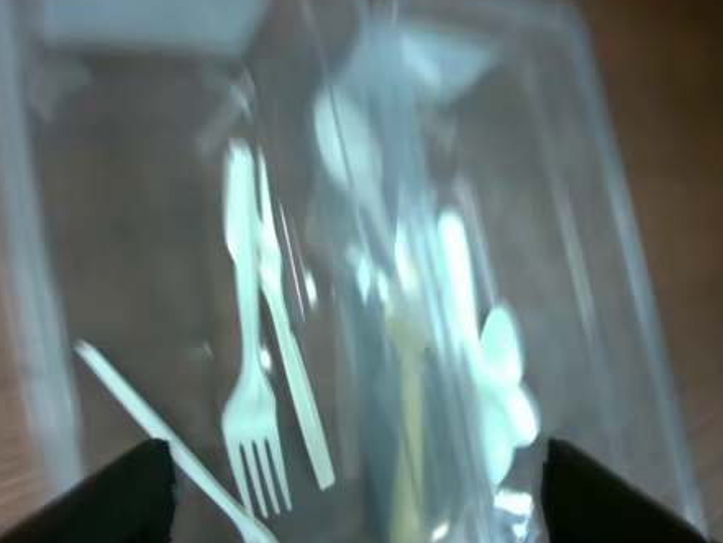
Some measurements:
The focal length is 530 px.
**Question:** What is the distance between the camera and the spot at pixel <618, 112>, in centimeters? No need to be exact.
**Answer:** About 44 cm

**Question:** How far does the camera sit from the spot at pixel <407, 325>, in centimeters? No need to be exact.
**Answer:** About 30 cm

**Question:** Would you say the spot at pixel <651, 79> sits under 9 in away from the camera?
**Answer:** No

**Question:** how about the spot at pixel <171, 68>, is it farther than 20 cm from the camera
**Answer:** Yes

